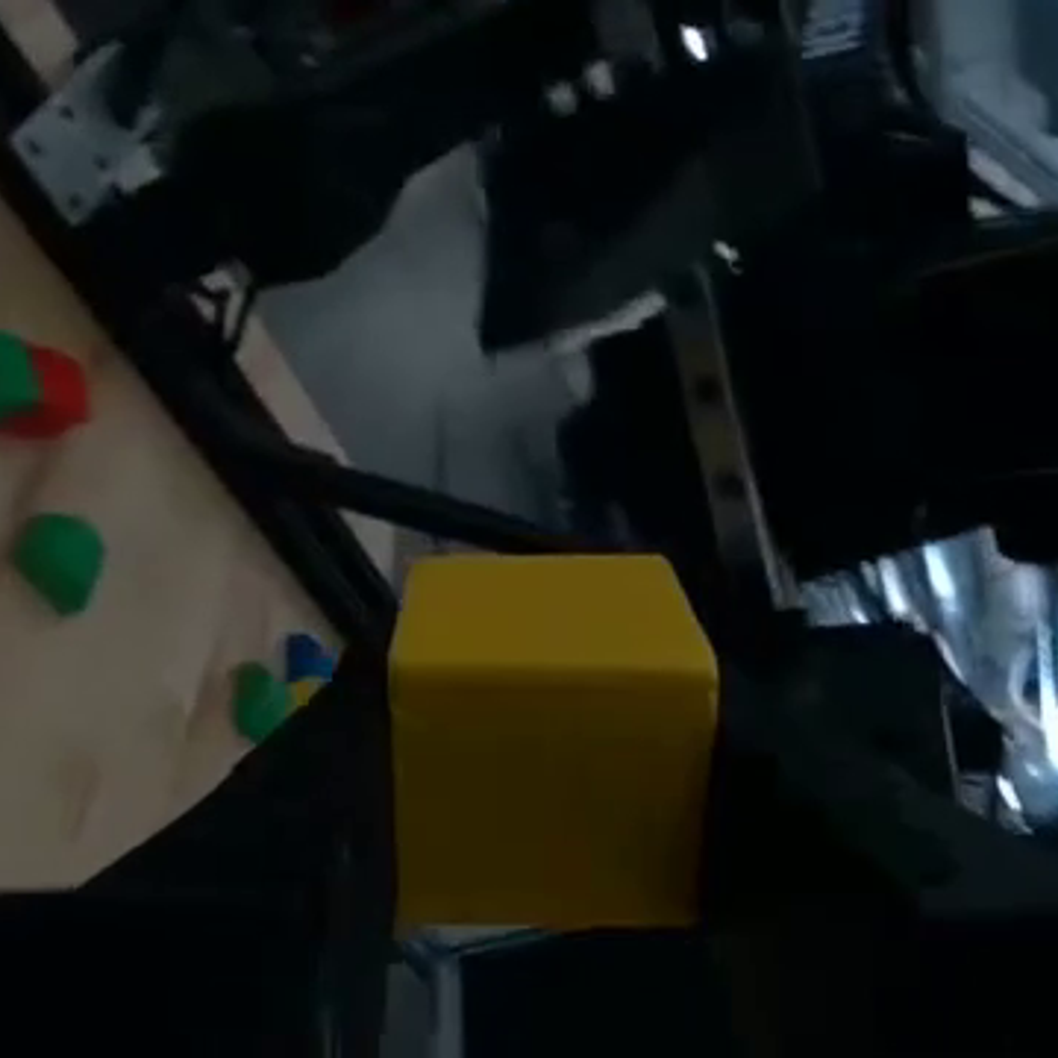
Q1. Suppose a robot must pull the blue block at pixel (304,645), not push it, so it ends up further off-centre in the image. Which side of the blue block at pixel (304,645) should the gripper hold, left or right?
Options: left | right
A1. left

Q2. If the yellow block at pixel (551,650) and the green block at pixel (60,545) were lined up directly in front of the lens without changing how far each is from it, which would be at least partly hidden, the green block at pixel (60,545) or the yellow block at pixel (551,650)?
Options: the yellow block | the green block
A2. the green block

Q3. Moving straight at a fixed speed, which of the green block at pixel (60,545) or the blue block at pixel (304,645) would take the camera fewer seconds to touch?
Options: the blue block | the green block
A3. the green block

Q4. Hauling the yellow block at pixel (551,650) over to the blue block at pixel (304,645), which side of the yellow block at pixel (551,650) is the trailing side, right or left?
Options: left | right
A4. right

Q5. In image terms, which way, right or left, should the gripper shift to go from the green block at pixel (60,545) over to the yellow block at pixel (551,650)?
Options: left | right
A5. right

